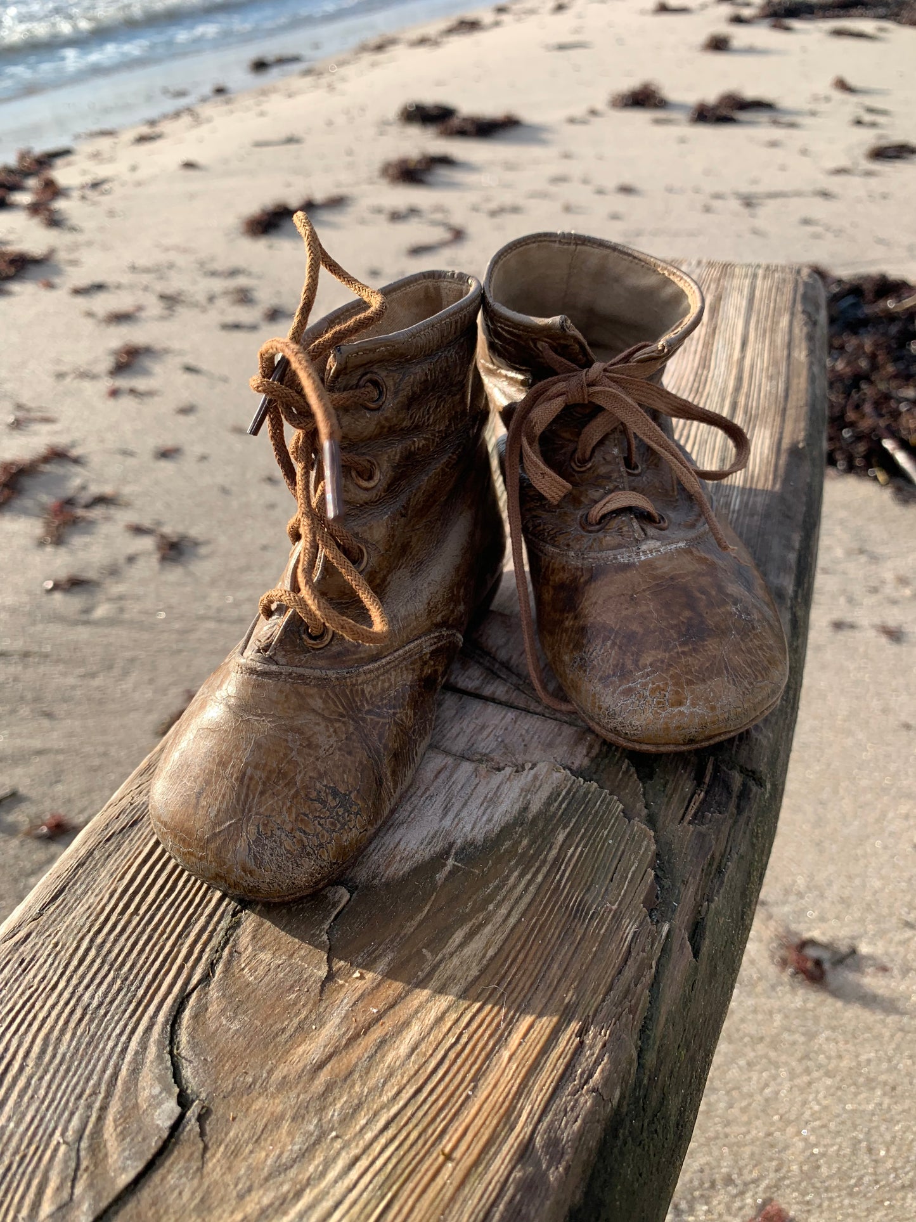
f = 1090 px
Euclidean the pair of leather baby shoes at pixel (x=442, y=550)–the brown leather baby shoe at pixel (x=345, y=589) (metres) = 0.034
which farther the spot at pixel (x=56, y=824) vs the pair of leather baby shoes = spot at pixel (x=56, y=824)
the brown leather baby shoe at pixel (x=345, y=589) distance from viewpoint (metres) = 0.222
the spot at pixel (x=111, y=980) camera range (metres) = 0.202
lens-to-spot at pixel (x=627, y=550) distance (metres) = 0.242
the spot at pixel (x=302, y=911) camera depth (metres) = 0.211
